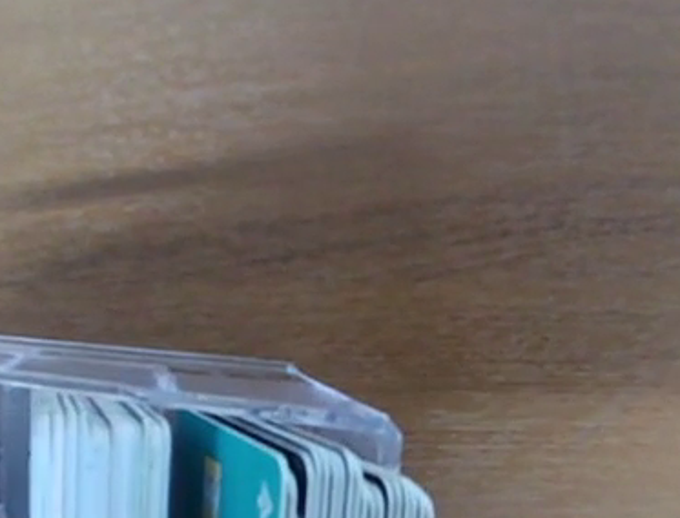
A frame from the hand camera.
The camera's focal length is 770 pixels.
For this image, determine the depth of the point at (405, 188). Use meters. The point at (405, 188) sits about 0.168 m away.
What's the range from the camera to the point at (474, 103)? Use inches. The depth is 6.6 in.
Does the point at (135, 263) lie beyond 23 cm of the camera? no
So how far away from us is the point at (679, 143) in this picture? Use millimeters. 164 mm.
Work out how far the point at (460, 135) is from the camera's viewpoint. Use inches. 6.6 in.
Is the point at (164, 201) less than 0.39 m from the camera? yes
